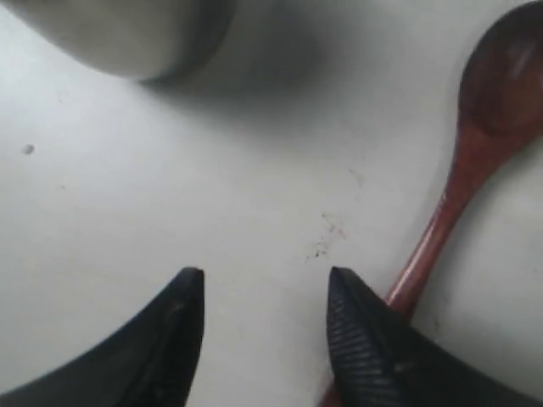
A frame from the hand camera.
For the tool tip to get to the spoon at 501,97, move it 3 inches to the right, 2 inches up and 2 inches forward.
